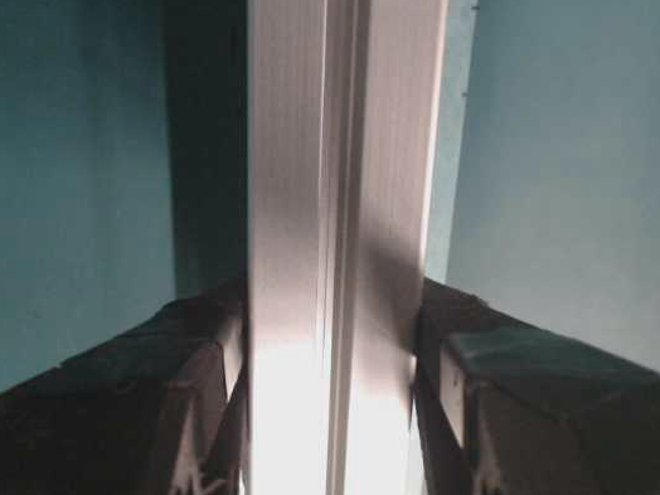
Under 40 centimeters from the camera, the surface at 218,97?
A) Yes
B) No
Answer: A) Yes
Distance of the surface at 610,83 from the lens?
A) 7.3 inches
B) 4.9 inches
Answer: A) 7.3 inches
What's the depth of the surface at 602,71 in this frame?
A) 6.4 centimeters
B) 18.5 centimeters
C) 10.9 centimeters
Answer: B) 18.5 centimeters
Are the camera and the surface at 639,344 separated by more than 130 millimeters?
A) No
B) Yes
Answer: B) Yes
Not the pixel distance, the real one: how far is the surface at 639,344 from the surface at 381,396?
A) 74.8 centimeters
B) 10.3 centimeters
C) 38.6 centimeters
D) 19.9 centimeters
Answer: B) 10.3 centimeters
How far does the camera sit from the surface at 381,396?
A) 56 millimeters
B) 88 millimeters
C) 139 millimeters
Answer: C) 139 millimeters
